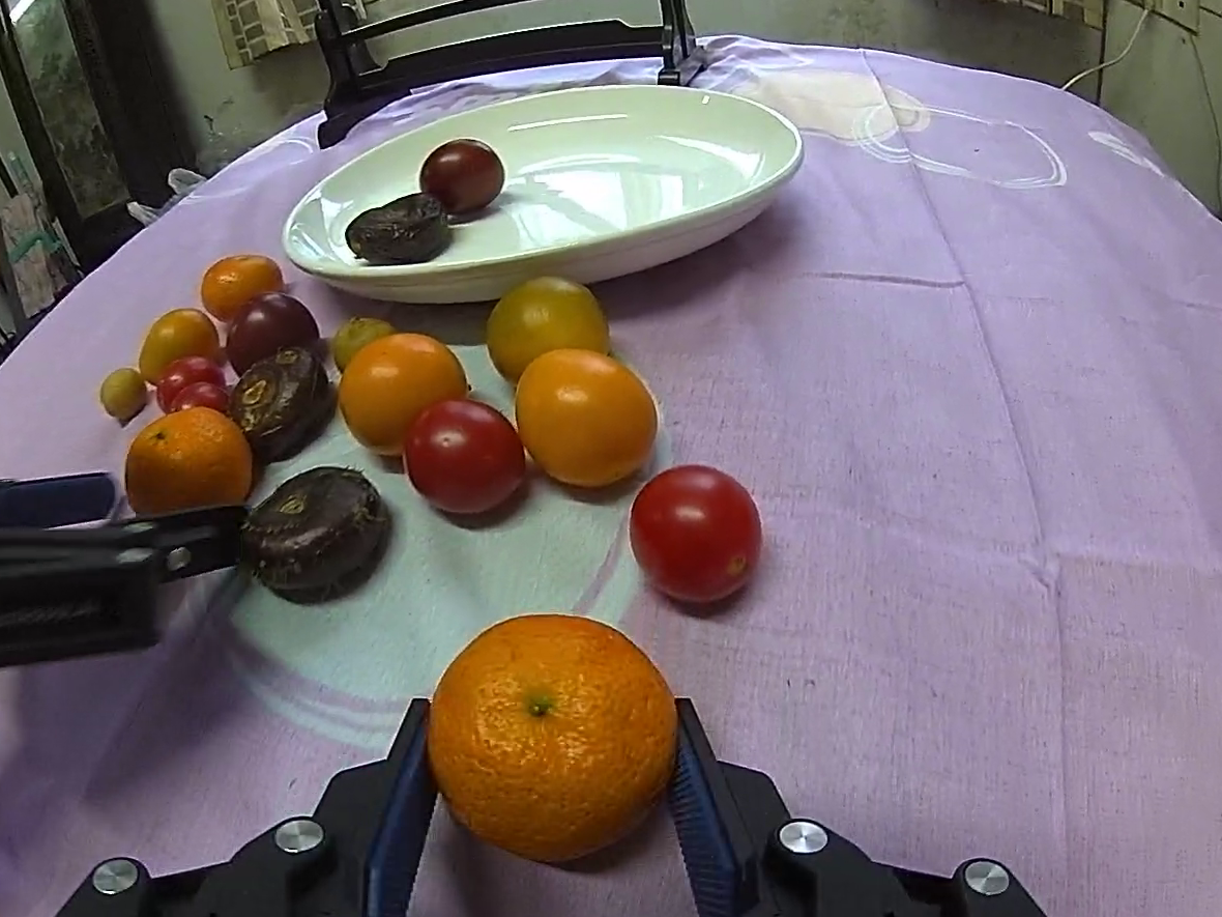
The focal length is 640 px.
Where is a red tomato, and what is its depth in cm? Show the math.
Position in the image: (696, 534)
Edges: (669, 468), (725, 599)
Size in pixels = √((725 − 669)² + (599 − 468)²) = 142 px
True size ≈ 3.1 cm
Depth = focal length × true size ÷ size in pixels = 640 × 3.1 ÷ 142 = 14.0 cm
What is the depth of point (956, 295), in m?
0.197
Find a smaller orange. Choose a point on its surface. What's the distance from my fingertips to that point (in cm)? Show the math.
Where the fingertips would meet: pixel (558, 730), depth ≈ 12.9 cm
Smaller orange: pixel (551, 748), depth ≈ 9.2 cm
Ahead = object depth − fingertip depth = 9.2 − 12.9 = -3.7 cm
Right of the fingertips ≈ -0.1 cm
Down from the fingertips ≈ -0.8 cm
Distance = √(ahead² + right² + down²) = √((-3.7)² + (-0.1)² + (-0.8)²) = 3.8 cm
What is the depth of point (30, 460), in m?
0.268
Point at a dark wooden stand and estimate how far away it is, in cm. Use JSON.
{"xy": [499, 47], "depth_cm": 45.5}
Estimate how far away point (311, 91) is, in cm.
108.9
